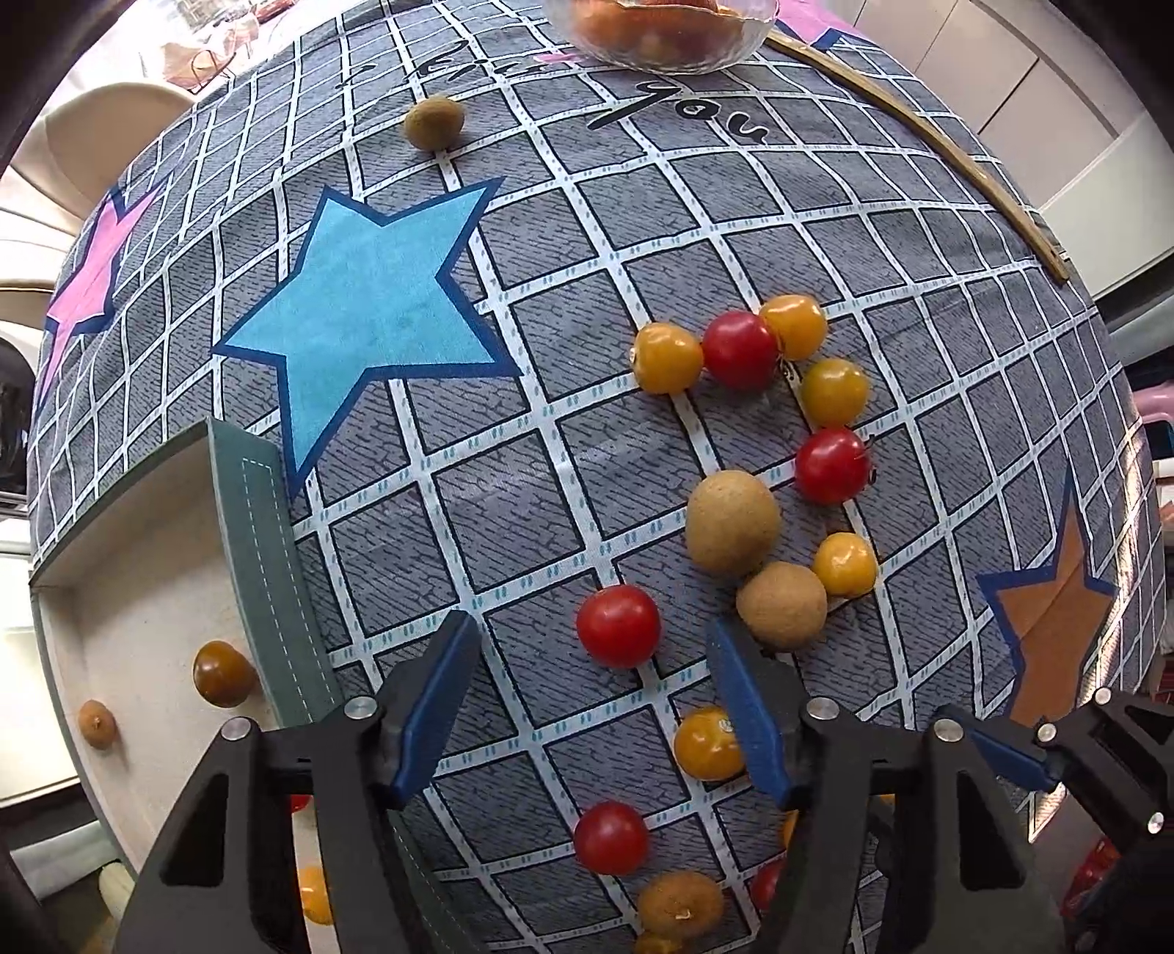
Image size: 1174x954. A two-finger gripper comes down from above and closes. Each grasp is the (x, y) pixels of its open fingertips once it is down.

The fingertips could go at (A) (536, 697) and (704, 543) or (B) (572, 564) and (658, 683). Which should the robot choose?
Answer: B

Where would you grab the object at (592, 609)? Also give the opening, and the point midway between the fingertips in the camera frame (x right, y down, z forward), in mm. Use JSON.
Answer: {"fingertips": [[613, 511], [620, 727]], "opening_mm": 60, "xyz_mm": [7, 33, 117]}

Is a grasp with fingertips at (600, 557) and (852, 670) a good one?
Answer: No

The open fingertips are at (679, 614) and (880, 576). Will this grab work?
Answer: Yes

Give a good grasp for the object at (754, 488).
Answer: [[634, 489], [875, 628]]

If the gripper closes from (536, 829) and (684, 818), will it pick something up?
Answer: Yes

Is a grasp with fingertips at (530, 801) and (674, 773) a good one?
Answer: No

